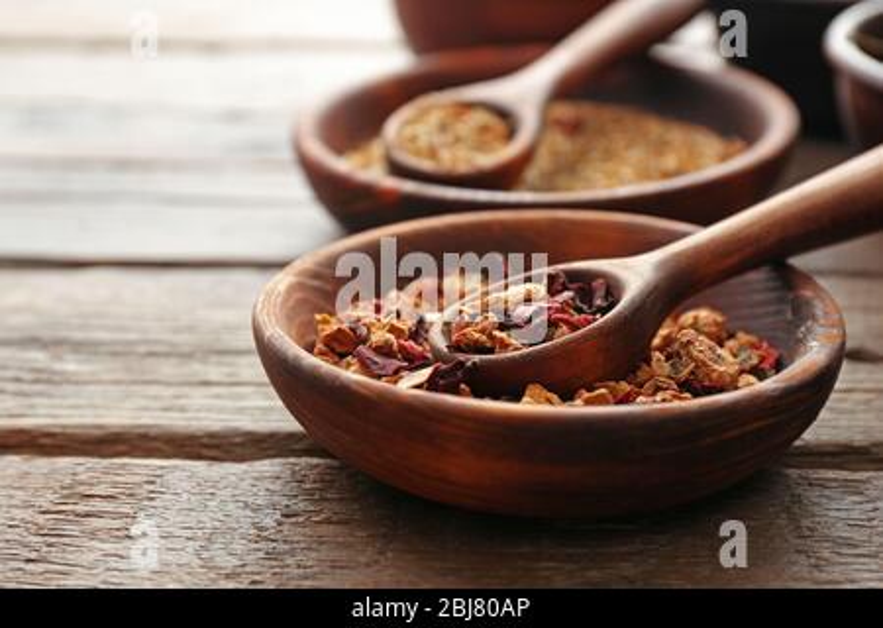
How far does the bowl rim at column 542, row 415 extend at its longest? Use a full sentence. The span of the bowl rim at column 542, row 415 along its longest direction is 11.7 centimeters.
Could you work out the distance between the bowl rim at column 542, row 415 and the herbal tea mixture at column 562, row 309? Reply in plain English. Straight-line distance, the bowl rim at column 542, row 415 to the herbal tea mixture at column 562, row 309: 5.4 centimeters.
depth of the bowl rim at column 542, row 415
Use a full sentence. The range from the camera to the bowl rim at column 542, row 415 is 41.2 centimeters.
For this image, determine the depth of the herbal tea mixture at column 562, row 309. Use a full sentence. The herbal tea mixture at column 562, row 309 is at a depth of 46.1 centimeters.
